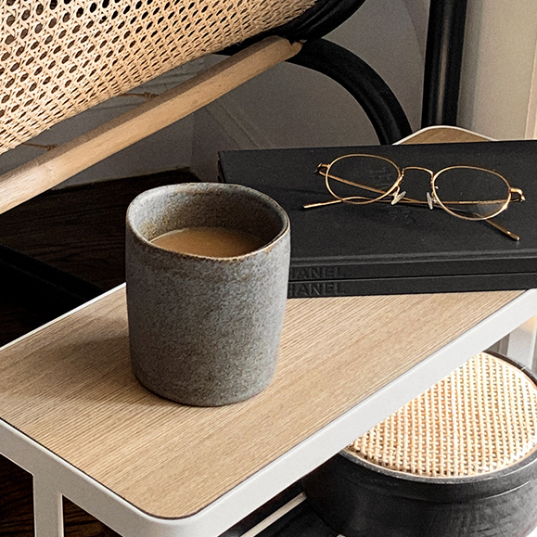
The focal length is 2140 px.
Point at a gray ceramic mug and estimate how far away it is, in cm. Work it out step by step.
Pixel: (207, 295)
Edge pixels: (204, 404), (210, 185)
Span in the image = sqrt((210 - 204)^2 + (404 - 185)^2) = 219 px
Physical span: about 11.7 cm
Depth = focal length * physical span / span in the image = 2140 * 11.7 / 219 = 114.3 cm
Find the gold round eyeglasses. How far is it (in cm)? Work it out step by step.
Pixel: (440, 189)
Edge pixels: (318, 172), (523, 198)
Span in the image = sqrt((523 - 318)^2 + (198 - 172)^2) = 207 px
Physical span: about 12.6 cm
Depth = focal length * physical span / span in the image = 2140 * 12.6 / 207 = 130.3 cm
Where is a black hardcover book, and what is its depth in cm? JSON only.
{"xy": [425, 231], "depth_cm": 126.3}
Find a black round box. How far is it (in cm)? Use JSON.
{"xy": [453, 479], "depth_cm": 134.3}
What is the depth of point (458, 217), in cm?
127.7
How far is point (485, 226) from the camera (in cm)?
126.4
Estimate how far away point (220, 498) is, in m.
1.09
